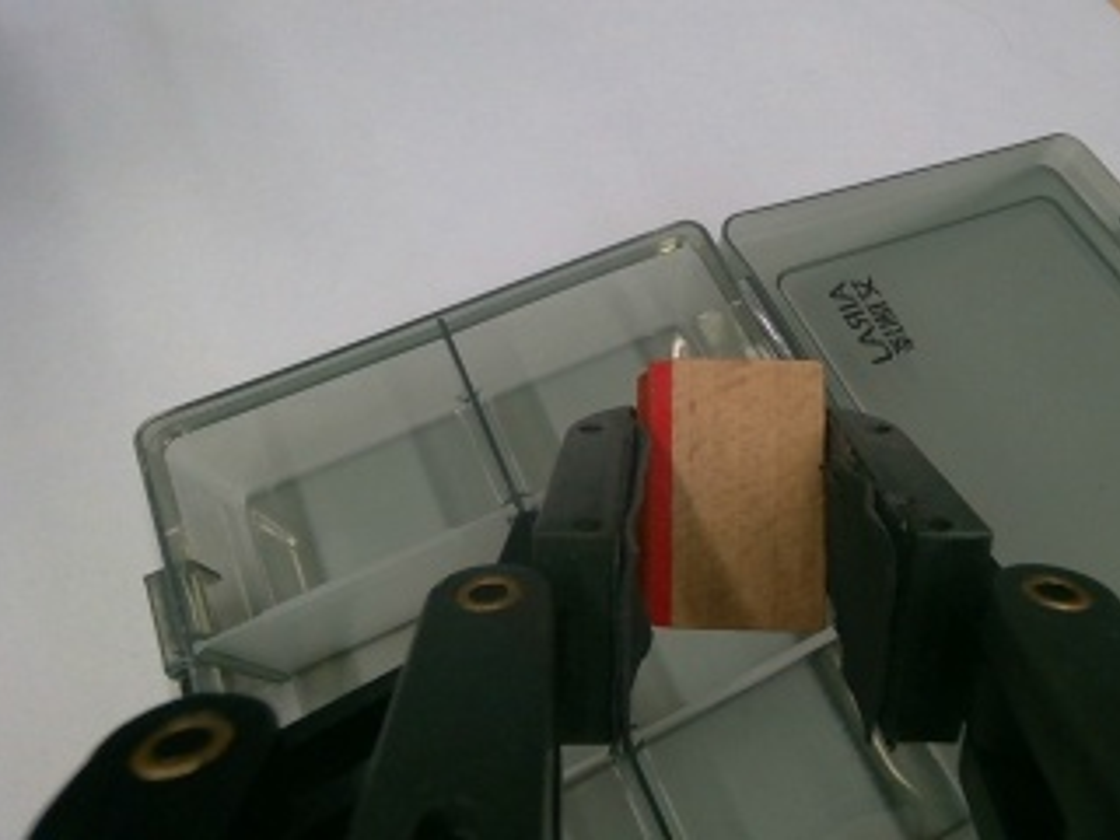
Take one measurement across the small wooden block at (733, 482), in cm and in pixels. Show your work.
Actual size ~ 3.2 cm
Edges: (733, 362), (733, 628)
Apparent size = 628 - 362 = 266 px
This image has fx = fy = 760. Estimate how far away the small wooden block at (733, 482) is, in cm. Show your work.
Depth = focal length * actual size / apparent size = 760 * 3.2 / 266 = 9.1 cm
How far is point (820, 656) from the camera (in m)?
0.179
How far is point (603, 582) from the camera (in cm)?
7.1
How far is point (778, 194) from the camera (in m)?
0.241
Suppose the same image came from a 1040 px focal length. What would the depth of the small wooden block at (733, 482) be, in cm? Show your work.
Depth = focal length * actual size / apparent size = 1040 * 3.2 / 266 = 12.5 cm
